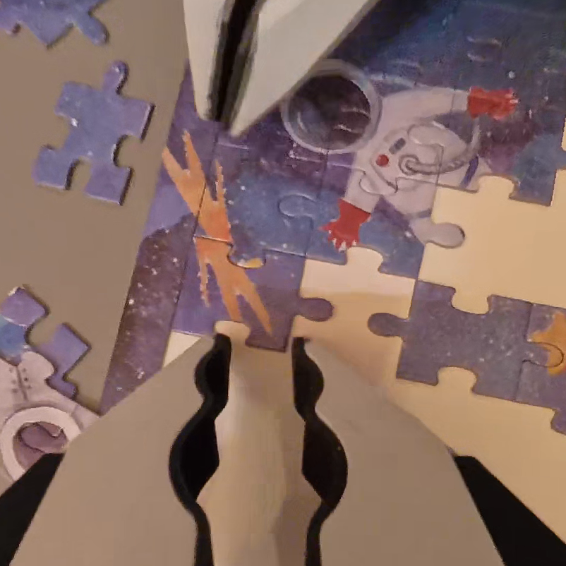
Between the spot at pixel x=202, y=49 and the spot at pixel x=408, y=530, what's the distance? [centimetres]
I'd say 11 centimetres.
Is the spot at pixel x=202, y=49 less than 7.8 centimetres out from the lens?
no
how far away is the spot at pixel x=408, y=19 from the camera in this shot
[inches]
It's about 7 inches away.
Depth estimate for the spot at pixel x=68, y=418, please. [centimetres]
It's roughly 15 centimetres from the lens.
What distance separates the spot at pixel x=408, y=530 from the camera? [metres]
I'd estimate 0.08 metres.
